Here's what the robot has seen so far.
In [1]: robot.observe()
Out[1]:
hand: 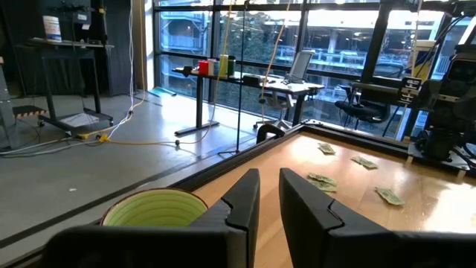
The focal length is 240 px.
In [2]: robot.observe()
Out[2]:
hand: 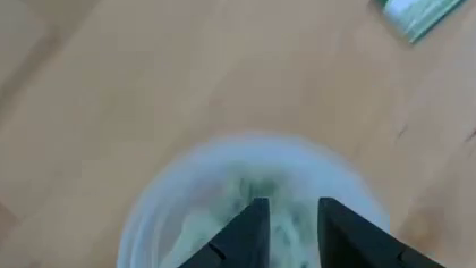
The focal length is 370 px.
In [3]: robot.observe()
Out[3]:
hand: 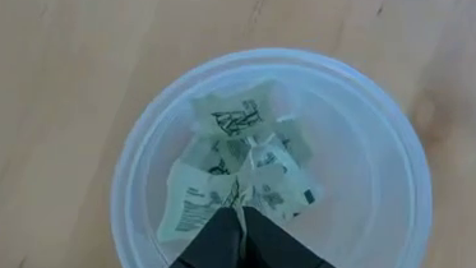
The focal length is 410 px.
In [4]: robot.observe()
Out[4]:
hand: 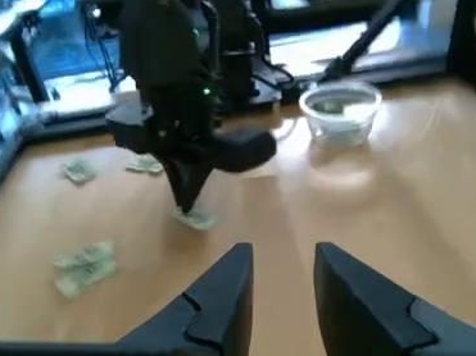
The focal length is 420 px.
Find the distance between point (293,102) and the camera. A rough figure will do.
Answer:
around 2 feet
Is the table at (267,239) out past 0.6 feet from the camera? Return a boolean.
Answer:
true
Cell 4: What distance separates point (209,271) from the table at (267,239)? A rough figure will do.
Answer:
around 1 foot
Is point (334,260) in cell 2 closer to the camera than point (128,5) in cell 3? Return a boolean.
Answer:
true
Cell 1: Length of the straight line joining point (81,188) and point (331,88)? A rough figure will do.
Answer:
around 9 feet
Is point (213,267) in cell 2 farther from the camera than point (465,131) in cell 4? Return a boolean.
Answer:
false
